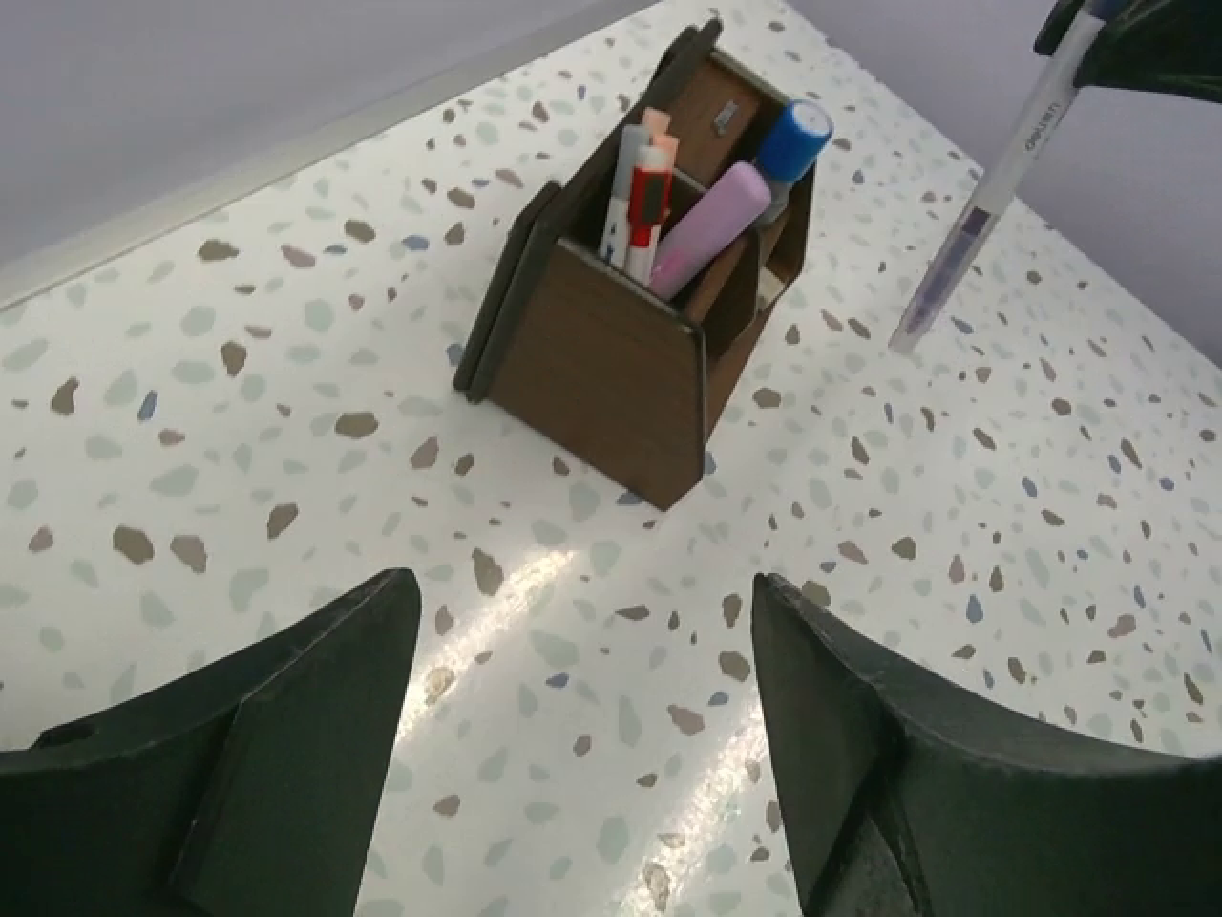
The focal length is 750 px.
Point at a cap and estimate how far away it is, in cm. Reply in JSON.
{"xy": [799, 134], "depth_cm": 36.6}
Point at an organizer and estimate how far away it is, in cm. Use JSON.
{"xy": [621, 373], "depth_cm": 34.1}
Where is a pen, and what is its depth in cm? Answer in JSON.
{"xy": [1054, 94], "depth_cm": 17.8}
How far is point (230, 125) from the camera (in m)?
0.42
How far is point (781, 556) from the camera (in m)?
0.43
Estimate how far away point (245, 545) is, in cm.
34.0
